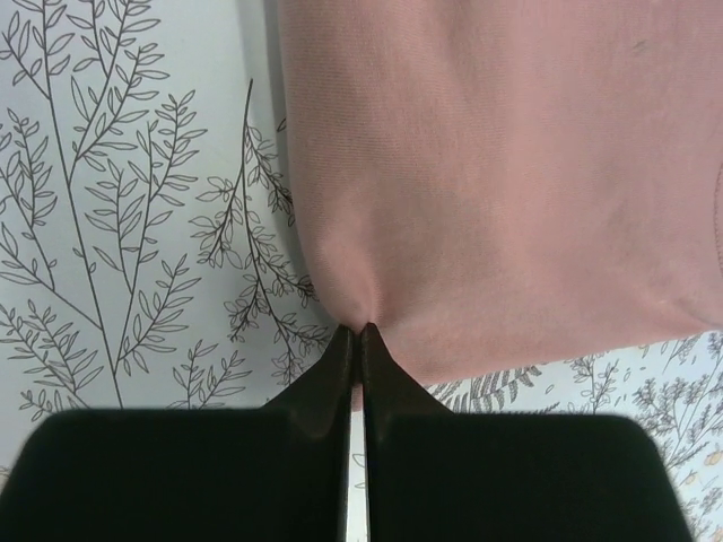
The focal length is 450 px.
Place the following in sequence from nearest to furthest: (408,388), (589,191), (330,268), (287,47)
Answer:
(408,388), (287,47), (330,268), (589,191)

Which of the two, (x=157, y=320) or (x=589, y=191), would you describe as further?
(x=589, y=191)

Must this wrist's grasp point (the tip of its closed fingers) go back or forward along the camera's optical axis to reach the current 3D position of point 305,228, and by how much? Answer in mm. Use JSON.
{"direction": "back", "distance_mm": 20}

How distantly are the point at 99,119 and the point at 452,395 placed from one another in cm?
15.2

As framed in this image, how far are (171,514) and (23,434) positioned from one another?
0.453ft

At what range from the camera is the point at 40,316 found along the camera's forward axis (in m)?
0.121

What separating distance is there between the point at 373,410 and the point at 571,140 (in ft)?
0.387

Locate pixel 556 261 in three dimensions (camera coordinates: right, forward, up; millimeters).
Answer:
(71, 160, 5)

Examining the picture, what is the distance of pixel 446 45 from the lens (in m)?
0.119

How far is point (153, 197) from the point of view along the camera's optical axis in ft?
0.393

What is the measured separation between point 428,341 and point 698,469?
230 millimetres

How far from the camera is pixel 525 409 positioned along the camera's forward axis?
19.8 cm

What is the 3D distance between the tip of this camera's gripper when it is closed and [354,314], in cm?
1.0

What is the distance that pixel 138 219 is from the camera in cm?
12.0

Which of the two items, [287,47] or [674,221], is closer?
[287,47]

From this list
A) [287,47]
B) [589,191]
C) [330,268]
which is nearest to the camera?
[287,47]

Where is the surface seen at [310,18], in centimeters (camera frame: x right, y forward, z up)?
(-1.3, 10.9, 6.4)

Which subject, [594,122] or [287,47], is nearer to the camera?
[287,47]

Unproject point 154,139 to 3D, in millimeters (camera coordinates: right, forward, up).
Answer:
(-54, 115, 36)

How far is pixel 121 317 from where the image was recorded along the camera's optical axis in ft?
0.420

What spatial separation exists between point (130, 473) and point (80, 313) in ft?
0.369

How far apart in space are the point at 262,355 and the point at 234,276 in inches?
1.16

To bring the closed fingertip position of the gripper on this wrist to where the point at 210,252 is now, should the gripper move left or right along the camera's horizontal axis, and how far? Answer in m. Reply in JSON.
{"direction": "left", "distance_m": 0.043}

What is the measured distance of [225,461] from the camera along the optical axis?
3.2 centimetres

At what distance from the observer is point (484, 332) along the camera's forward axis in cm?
16.5

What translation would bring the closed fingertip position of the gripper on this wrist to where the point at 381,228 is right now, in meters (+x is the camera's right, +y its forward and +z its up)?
(0.007, -0.015, 0.033)

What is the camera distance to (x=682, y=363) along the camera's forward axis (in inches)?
8.80
